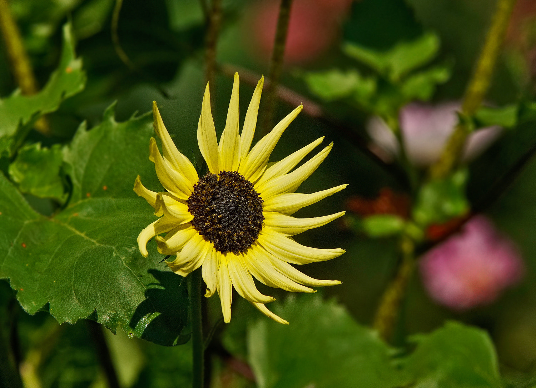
distance the sunflower seen at (234, 207) to the flower disk florets seen at (227, 211) (millimetres):
4
distance the thin brown branch seen at (319, 116) to the spot at (100, 63) (millimetres):
137
distance the spot at (392, 302) to the sunflower stem seen at (197, 329) (millimetres):
176
distance the spot at (102, 313) to the spot at (80, 282) (millimetres):
16
